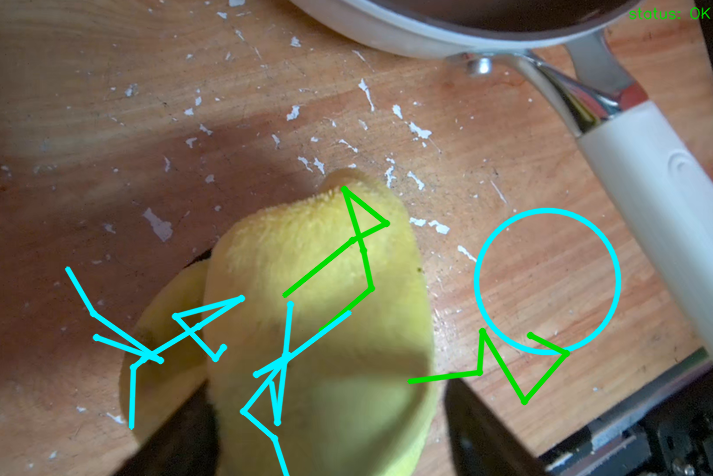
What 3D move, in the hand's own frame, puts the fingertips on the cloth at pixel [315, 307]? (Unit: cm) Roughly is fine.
To get to the cloth at pixel [315, 307]: 0 cm to the left, 3 cm up and 0 cm forward.

